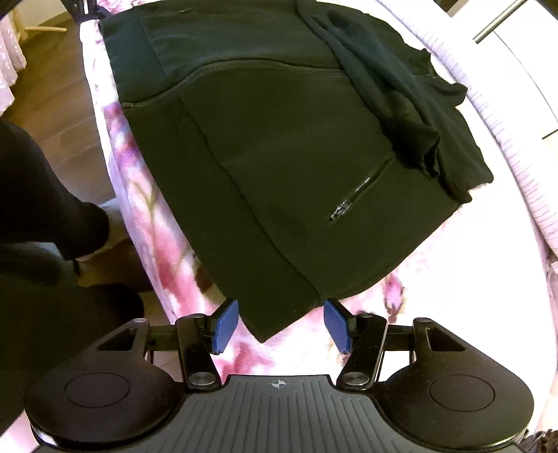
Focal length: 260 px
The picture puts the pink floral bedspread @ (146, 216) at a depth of 187 mm.
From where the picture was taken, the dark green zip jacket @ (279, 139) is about 232 mm away.
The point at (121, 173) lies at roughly 191 mm from the camera.
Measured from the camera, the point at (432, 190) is 305 mm away.
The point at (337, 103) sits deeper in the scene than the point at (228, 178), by 81 mm.
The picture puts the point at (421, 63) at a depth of 416 mm.
